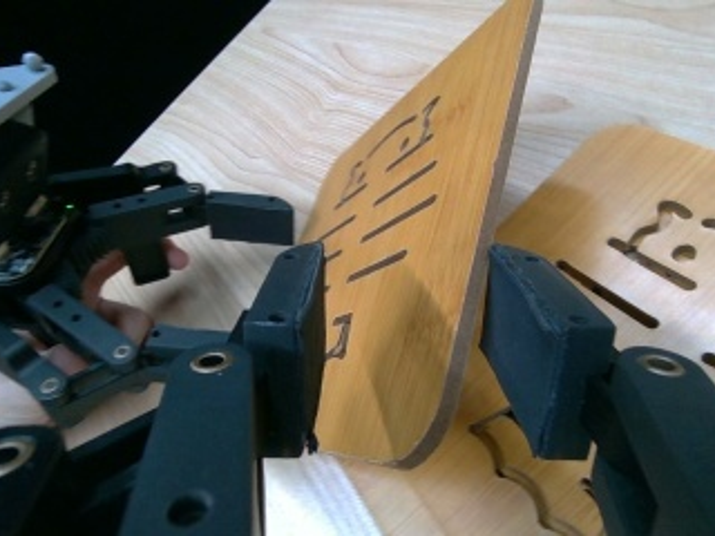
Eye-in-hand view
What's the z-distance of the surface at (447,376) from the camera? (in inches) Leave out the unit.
3

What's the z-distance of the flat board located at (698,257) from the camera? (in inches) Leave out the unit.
5

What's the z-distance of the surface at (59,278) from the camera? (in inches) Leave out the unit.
7

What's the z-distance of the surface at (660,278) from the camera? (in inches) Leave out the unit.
5

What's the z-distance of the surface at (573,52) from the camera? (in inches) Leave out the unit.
8

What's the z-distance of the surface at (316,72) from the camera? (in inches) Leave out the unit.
13

